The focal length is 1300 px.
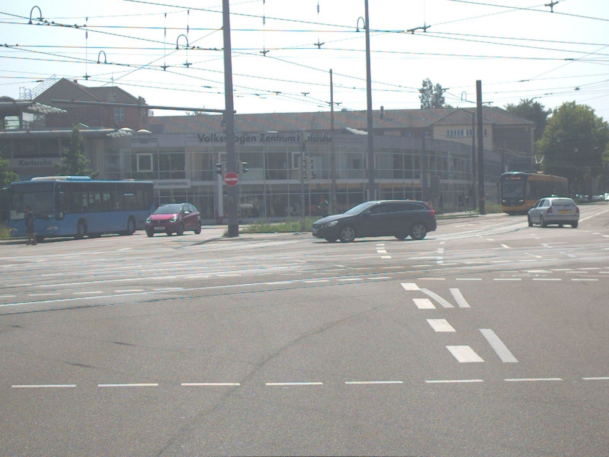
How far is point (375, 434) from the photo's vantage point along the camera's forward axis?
29.0ft

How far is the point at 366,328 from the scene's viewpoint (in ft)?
53.1

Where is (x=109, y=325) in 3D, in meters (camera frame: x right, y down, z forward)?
(-2.44, 1.20, 16.33)

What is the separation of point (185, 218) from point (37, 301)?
41.7 metres

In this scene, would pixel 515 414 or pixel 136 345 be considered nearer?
pixel 515 414

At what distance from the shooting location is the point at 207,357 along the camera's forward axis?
13137mm

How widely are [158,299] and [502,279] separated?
6.88 m

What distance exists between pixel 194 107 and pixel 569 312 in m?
39.6

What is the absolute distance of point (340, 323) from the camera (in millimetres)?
16627

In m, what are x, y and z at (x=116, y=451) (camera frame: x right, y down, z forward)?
(-1.17, 1.39, 8.16)

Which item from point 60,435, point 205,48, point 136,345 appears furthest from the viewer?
point 205,48

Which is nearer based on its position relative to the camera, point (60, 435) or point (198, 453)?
point (198, 453)

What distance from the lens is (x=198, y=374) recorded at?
39.1ft

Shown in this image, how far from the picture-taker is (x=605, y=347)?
1408cm

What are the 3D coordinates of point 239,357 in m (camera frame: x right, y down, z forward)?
(-0.66, 1.30, 13.22)

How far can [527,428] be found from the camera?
909 cm

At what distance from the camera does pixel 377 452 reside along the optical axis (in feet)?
26.6

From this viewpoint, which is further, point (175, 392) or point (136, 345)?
point (136, 345)

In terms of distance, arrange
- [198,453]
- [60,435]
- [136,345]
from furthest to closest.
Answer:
[136,345] → [60,435] → [198,453]

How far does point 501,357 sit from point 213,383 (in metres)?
3.47

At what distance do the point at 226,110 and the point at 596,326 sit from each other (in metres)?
40.6

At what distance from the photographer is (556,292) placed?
829 inches

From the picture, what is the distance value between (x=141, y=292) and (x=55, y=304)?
2831 mm
